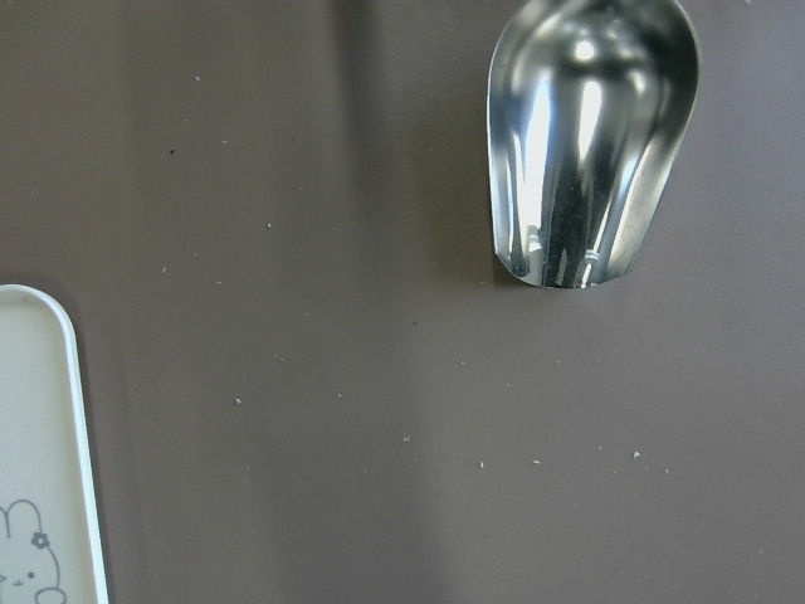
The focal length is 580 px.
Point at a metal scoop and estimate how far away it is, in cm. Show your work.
Position in the image: (594, 78)
Opposite edges: (489, 144), (679, 144)
Size in pixels = 679 − 489 = 190 px
Physical size ≈ 9.2 cm
Distance = focal length × physical size ÷ size in pixels = 580 × 9.2 ÷ 190 = 28.1 cm
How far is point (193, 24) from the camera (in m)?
0.33
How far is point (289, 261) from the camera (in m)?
0.32
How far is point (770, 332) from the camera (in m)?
0.30
